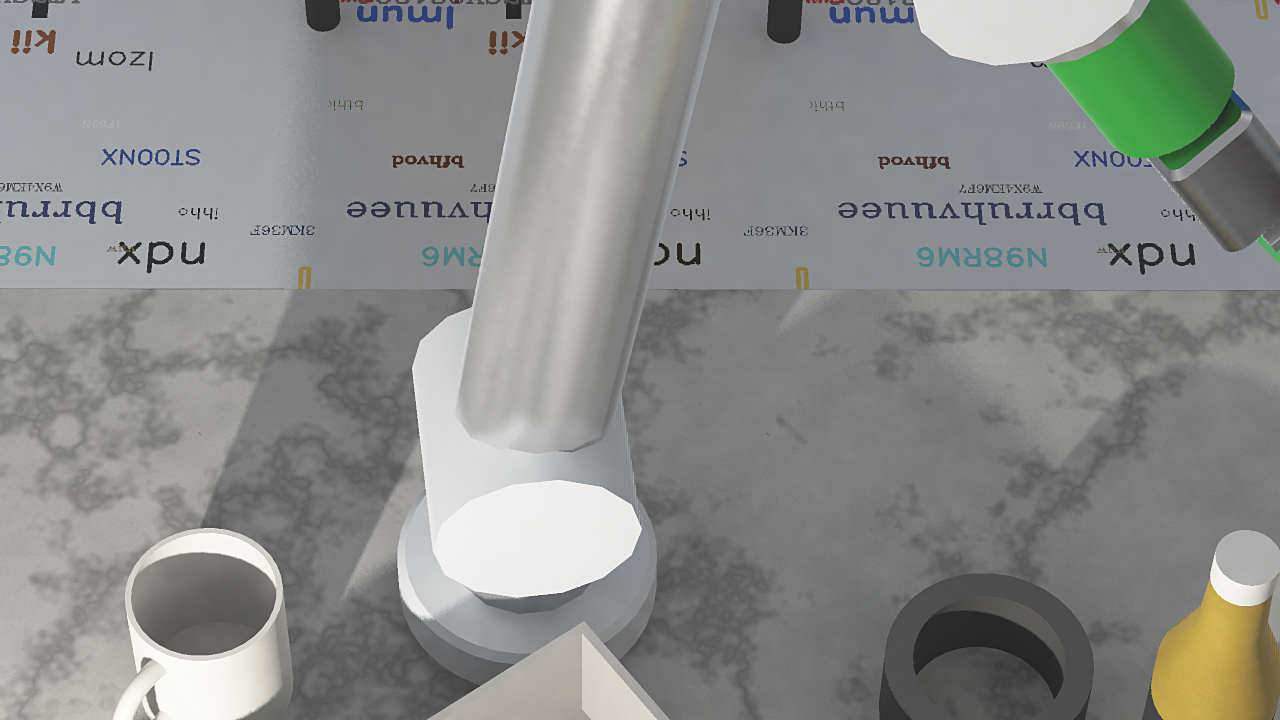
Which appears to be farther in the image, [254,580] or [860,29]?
[860,29]

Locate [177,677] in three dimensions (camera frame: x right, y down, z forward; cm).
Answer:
(-22.6, 15.5, 189.0)

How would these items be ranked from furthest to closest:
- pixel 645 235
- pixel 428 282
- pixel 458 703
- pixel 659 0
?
1. pixel 428 282
2. pixel 458 703
3. pixel 645 235
4. pixel 659 0

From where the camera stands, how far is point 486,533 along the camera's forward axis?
1.859 m

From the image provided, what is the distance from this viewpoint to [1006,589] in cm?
194.9

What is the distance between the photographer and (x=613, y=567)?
1898mm

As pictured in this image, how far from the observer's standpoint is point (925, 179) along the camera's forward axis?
3.109 m

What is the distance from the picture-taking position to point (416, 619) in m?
1.962

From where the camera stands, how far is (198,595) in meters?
1.961

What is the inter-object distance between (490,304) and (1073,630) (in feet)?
1.188

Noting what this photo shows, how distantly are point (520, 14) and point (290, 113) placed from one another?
214 millimetres

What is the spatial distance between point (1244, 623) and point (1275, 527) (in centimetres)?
27.9

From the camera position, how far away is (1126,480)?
6.717 feet

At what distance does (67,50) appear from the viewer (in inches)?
125.06

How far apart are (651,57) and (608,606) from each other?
42.2 cm

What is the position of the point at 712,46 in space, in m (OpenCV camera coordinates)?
(0.060, -0.258, 3.188)

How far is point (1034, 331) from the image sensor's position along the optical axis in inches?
82.84

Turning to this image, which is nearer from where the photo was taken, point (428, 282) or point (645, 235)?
point (645, 235)

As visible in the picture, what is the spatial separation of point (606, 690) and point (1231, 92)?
42.8 centimetres

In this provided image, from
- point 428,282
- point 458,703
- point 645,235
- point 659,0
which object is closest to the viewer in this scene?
point 659,0

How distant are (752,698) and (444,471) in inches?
8.62

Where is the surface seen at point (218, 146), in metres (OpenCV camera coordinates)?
(-0.339, -0.172, 3.119)
